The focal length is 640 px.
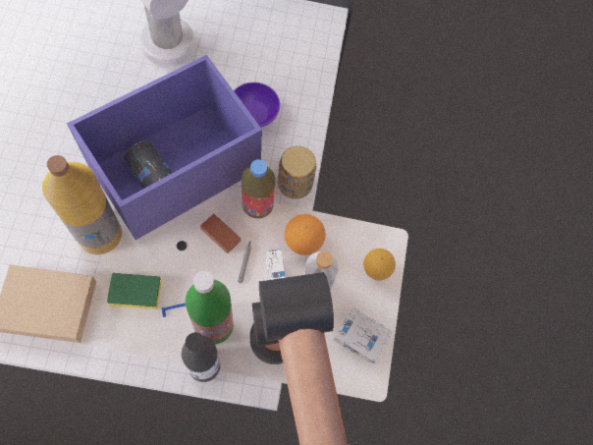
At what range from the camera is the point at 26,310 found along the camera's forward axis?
121.4 centimetres

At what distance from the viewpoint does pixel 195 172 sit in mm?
1224

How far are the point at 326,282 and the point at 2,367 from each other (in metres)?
1.350

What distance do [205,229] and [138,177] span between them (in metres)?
0.170

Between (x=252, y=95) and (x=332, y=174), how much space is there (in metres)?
0.680

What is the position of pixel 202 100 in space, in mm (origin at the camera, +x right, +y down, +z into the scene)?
(-203, -264, 1409)

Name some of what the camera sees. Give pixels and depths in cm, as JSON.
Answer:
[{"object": "bottle", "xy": [210, 307], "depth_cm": 105.2}, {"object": "can", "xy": [146, 163], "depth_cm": 130.7}, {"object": "sponge", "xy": [134, 291], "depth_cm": 125.2}]

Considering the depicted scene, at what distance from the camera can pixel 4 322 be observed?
3.949 feet

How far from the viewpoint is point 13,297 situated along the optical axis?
1.222 meters

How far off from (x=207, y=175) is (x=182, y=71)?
0.211 meters

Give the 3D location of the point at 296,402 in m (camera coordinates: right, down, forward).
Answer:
(0.001, 0.220, 0.791)

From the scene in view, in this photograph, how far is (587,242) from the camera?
2054mm

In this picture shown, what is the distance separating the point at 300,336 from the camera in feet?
2.559

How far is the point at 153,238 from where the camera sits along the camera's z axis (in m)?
1.322

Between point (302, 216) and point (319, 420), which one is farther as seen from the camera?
point (302, 216)

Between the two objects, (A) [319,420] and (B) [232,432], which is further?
(B) [232,432]

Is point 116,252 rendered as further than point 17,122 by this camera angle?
No

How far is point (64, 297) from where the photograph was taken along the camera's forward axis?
1.228 m
